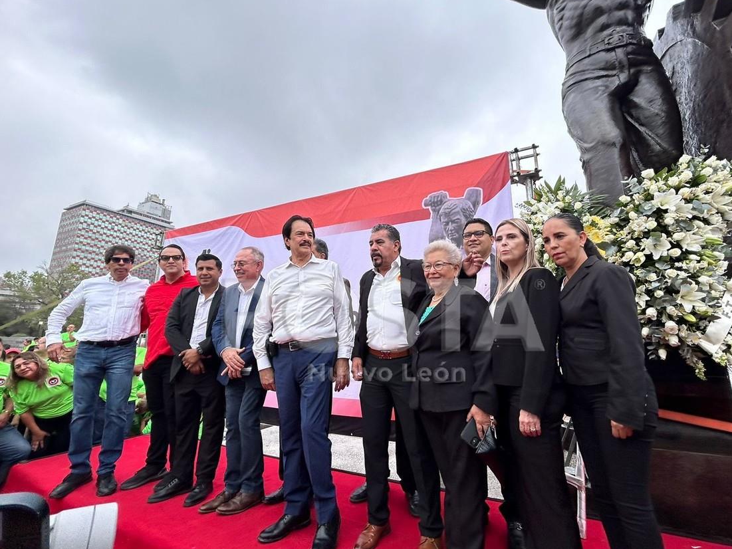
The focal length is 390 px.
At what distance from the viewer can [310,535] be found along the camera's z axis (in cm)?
236

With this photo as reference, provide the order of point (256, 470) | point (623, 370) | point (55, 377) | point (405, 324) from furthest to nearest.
point (55, 377) → point (256, 470) → point (405, 324) → point (623, 370)

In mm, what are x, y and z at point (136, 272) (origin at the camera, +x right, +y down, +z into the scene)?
(-5468, -69, 9608)

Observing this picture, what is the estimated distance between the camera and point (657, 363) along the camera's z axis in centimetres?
242

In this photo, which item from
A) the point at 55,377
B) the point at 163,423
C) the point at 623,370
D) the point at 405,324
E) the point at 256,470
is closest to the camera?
the point at 623,370

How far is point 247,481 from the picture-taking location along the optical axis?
2.75 metres

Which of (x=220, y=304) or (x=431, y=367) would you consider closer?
(x=431, y=367)

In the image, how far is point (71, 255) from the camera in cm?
205

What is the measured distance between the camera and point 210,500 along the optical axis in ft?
9.19

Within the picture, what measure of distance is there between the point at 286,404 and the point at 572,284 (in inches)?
69.3

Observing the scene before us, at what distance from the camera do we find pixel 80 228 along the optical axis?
2330 mm

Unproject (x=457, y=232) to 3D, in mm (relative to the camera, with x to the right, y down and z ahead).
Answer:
(924, -429, 3901)

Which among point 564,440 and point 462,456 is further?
point 564,440

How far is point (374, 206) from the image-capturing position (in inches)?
181

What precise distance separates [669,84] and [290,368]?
3716 millimetres

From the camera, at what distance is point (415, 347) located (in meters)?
2.08

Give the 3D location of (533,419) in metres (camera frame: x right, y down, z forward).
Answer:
(0.70, 0.60, 1.62)

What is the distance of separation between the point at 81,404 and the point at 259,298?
5.55ft

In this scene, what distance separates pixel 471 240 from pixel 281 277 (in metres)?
1.27

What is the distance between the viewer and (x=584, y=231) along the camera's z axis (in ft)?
6.01

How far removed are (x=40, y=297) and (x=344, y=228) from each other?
3.61 m

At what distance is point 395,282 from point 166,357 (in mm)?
2060

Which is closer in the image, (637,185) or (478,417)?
(478,417)
